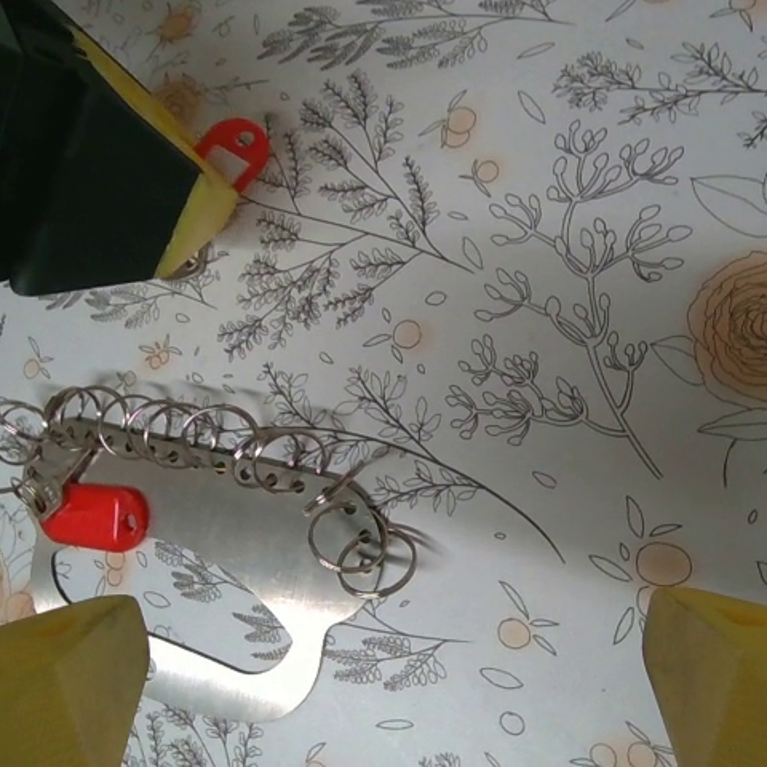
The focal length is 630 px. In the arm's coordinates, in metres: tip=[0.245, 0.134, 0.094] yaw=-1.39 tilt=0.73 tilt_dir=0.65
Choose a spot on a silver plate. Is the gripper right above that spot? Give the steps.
Silver plate: pixel (250, 531)
Where the gripper would land: (508, 570)
Gap right in the picture ~ -0.081 m
Gap up in the picture ~ 0.011 m
Picture right, in the arm's axes = (cos(yaw), sin(yaw)) = (cos(-1.39), sin(-1.39)) = (0.180, -0.984)
Picture up, in the arm's axes = (-sin(yaw), cos(yaw)) = (0.984, 0.180)
Move = gap right * picture right + gap up * picture up = -0.081 * (0.180, -0.984) + 0.011 * (0.984, 0.180) = (-0.004, 0.082) m
Target = tip + move = (0.245, 0.134) + (-0.004, 0.082) = (0.241, 0.216) m
Length of the move = sqrt((-0.004)**2 + 0.082**2) = 0.082 m
Lined up (within 0.02 m)? 0.082 >= 0.02, so no
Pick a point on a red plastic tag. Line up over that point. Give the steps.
Red plastic tag: pixel (104, 518)
Where the gripper would land: (508, 570)
Gap right in the picture ~ -0.139 m
Gap up in the picture ~ 0.015 m
Picture right, in the arm's axes = (cos(yaw), sin(yaw)) = (cos(-1.39), sin(-1.39)) = (0.180, -0.984)
Picture up, in the arm's axes = (-sin(yaw), cos(yaw)) = (0.984, 0.180)
Move = gap right * picture right + gap up * picture up = -0.139 * (0.180, -0.984) + 0.015 * (0.984, 0.180) = (-0.010, 0.139) m
Target = tip + move = (0.245, 0.134) + (-0.010, 0.139) = (0.235, 0.273) m
Length of the move = sqrt((-0.010)**2 + 0.139**2) = 0.139 m
Lined up to begin with (within 0.02 m)? 0.139 >= 0.02, so no
